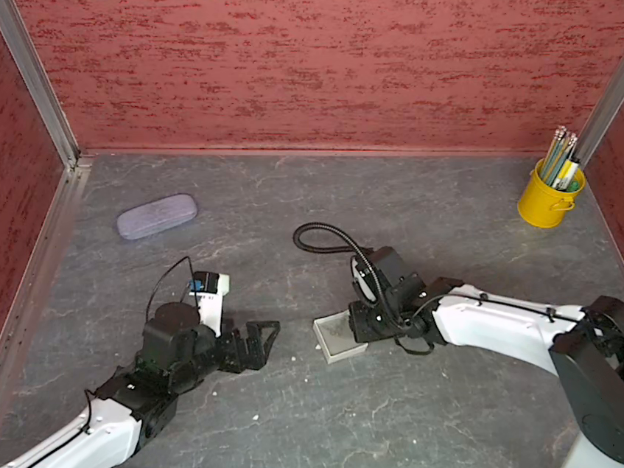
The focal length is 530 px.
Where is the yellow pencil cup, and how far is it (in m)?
(538, 204), 1.055 m
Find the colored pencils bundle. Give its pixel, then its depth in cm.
(560, 171), 105.0 cm
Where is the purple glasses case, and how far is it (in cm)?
(152, 216), 107.8 cm
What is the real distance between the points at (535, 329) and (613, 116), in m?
0.813
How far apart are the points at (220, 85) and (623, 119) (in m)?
0.851
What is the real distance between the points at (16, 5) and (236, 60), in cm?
41.2
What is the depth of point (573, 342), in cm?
49.1
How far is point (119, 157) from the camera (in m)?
1.230
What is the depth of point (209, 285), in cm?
75.9
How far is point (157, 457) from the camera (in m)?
0.826
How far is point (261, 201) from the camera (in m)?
1.145
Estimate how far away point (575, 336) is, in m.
0.496
